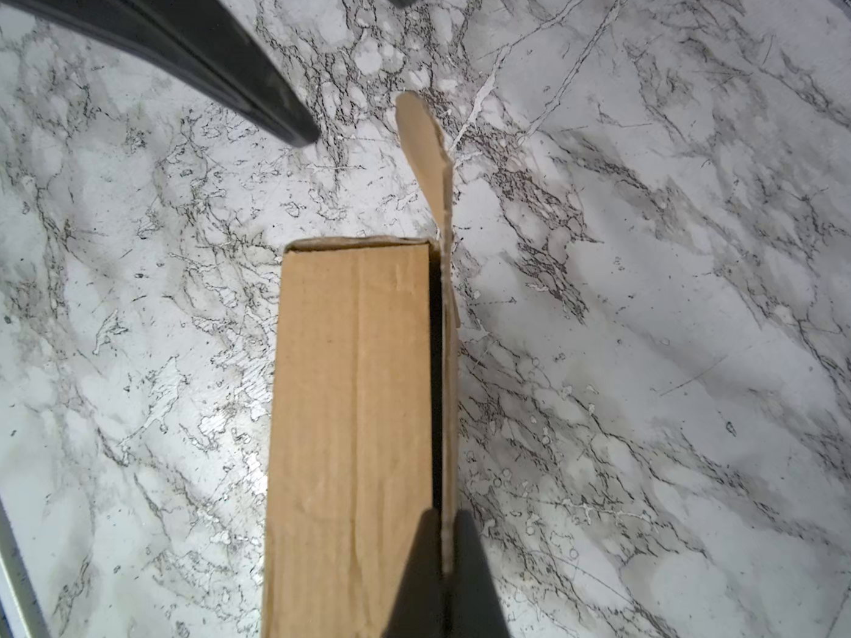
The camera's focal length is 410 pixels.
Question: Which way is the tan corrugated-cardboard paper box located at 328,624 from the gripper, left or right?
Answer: Left.

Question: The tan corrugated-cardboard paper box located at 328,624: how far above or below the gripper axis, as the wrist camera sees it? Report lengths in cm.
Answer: 2.0cm down.

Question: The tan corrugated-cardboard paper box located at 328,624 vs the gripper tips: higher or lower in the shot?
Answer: Lower.

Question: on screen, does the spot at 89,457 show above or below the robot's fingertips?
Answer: Above.

